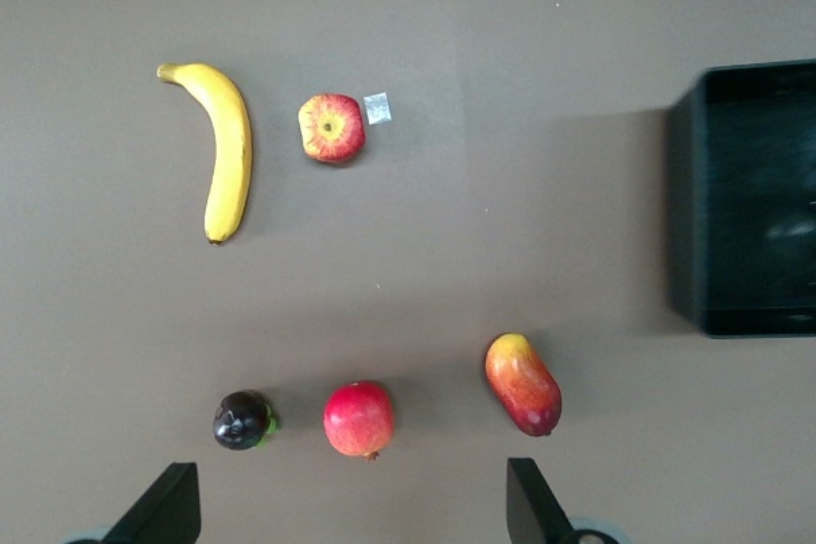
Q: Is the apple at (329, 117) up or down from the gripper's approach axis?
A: Up.
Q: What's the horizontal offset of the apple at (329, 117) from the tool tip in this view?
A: Left by 4.8 centimetres.
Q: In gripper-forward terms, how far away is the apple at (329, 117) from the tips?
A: Approx. 35.3 centimetres.
